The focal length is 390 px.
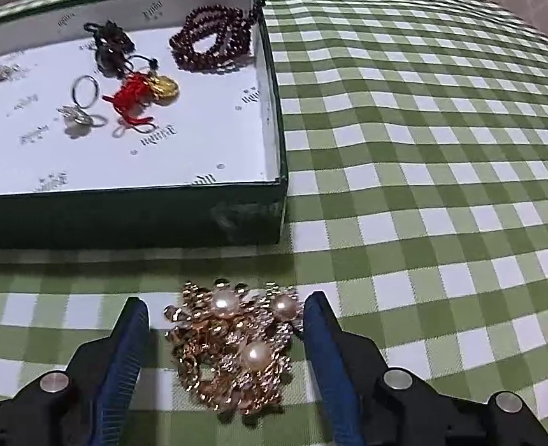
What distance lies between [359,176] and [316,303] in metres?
0.08

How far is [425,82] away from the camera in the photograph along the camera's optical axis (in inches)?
9.24

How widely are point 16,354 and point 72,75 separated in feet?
0.63

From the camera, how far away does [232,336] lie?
0.12m

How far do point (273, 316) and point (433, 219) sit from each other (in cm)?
8.6

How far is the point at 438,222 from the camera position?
16.4 centimetres

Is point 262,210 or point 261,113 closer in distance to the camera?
point 262,210

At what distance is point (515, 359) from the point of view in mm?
125

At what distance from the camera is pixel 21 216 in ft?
0.41

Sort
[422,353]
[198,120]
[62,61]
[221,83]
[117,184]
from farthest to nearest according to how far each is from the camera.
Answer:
[62,61] > [221,83] > [198,120] > [117,184] > [422,353]

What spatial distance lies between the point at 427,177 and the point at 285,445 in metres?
0.14

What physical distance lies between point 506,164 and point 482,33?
7.76 inches

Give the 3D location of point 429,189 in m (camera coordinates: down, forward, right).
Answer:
(-0.015, 0.175, 0.074)

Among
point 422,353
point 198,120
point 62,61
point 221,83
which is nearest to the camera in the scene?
point 422,353

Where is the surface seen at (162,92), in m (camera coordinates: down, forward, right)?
(-0.072, 0.202, -0.061)

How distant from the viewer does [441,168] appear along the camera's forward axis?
18.5 centimetres

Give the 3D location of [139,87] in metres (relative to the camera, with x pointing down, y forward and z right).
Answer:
(-0.074, 0.197, -0.073)

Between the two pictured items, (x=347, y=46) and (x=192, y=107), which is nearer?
(x=192, y=107)

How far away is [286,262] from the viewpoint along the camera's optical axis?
0.491ft

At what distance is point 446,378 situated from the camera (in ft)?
0.40

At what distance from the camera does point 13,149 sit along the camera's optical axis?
0.598 feet

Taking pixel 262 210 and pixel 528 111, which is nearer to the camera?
pixel 262 210

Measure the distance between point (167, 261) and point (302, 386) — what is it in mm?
69
